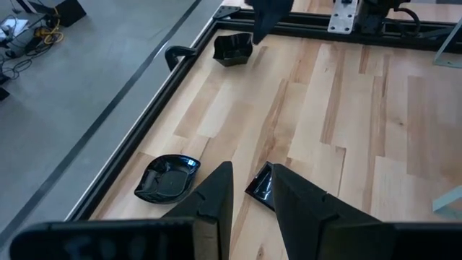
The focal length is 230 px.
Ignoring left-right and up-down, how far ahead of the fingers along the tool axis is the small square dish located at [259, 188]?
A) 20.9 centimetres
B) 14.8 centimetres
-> A)
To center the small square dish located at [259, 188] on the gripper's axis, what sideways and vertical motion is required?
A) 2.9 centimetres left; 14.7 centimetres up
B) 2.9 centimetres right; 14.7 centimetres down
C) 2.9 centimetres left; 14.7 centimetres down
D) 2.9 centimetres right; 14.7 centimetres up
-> B)
